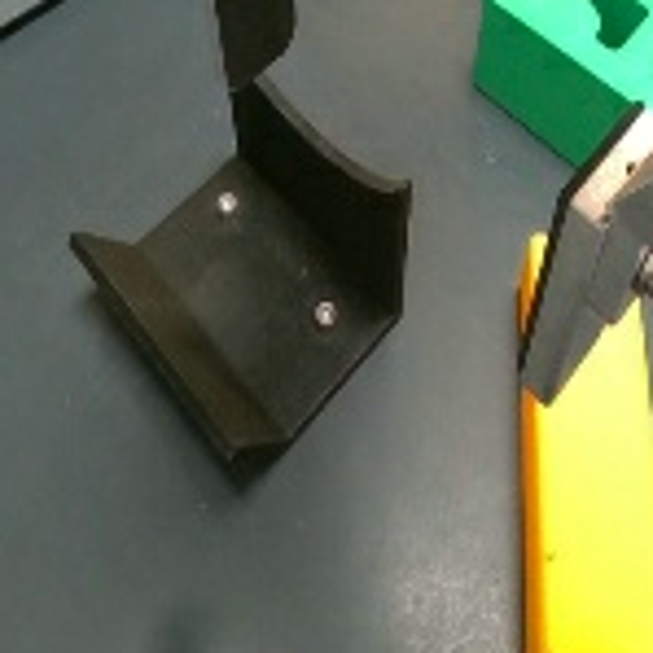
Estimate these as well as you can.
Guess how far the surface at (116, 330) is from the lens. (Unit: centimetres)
34.6 centimetres or so.
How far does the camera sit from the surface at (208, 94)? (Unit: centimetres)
Close to 41.6 centimetres.
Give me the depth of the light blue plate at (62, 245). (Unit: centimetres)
I can't spot any light blue plate.
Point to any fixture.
(251, 295)
